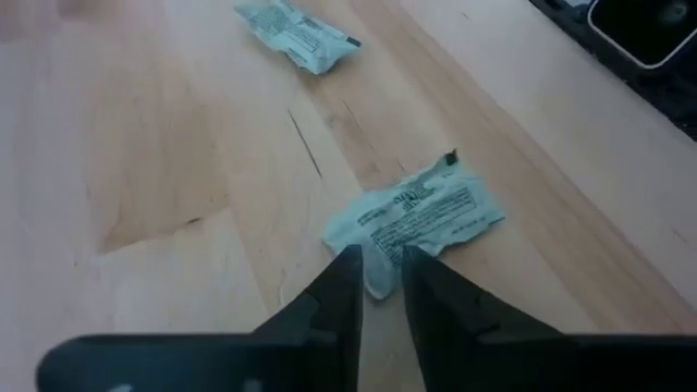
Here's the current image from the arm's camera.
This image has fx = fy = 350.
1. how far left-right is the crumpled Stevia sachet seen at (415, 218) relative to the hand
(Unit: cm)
It's 1.1 cm to the right.
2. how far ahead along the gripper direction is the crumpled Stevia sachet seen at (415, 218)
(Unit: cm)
That'd be 1.4 cm.
